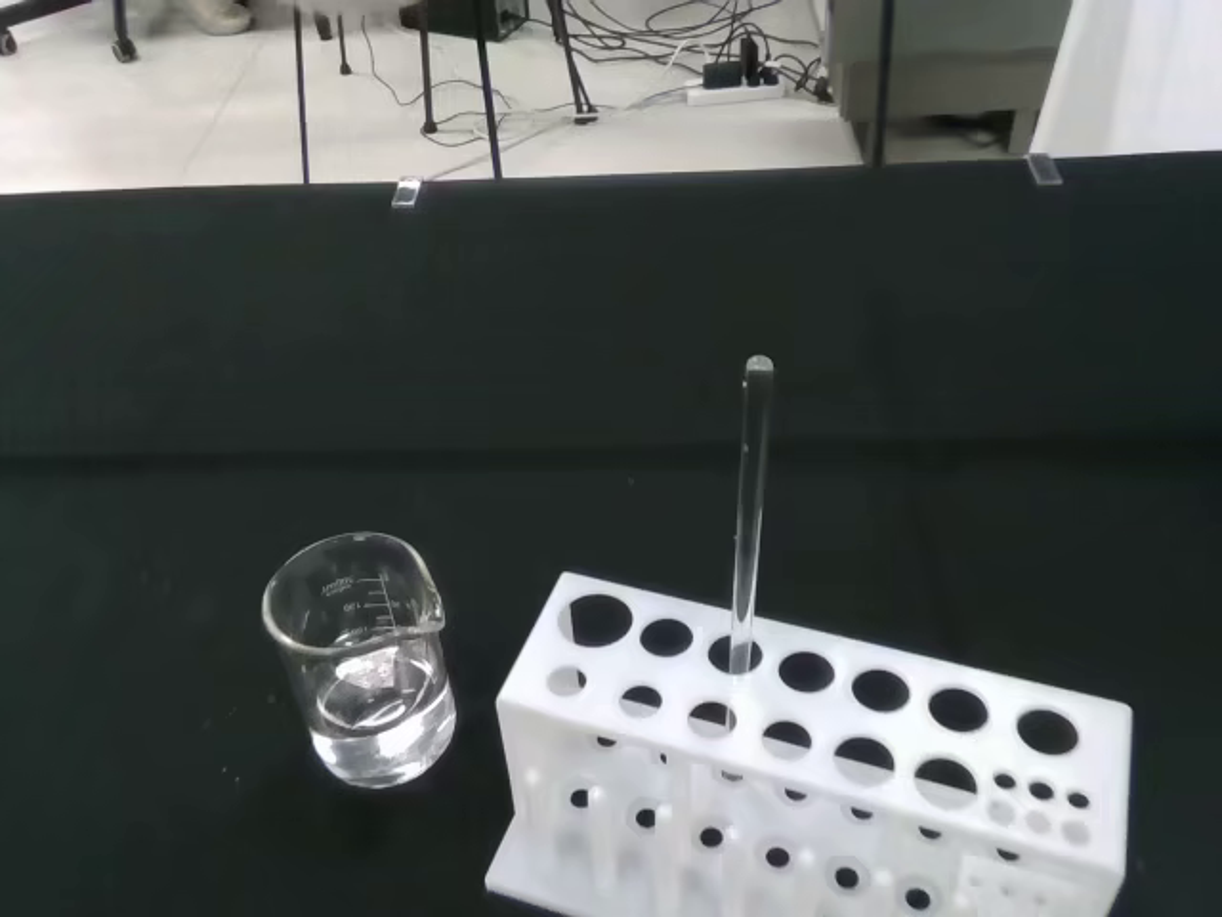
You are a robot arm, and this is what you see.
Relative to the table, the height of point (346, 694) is 6.3cm.
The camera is 45.5cm above the table.
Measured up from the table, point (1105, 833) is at 9.0cm.
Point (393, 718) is 3.8cm above the table.
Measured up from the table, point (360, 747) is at 3.0cm.
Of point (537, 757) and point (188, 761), point (188, 761) is lower.
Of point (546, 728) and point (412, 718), point (546, 728) is higher.
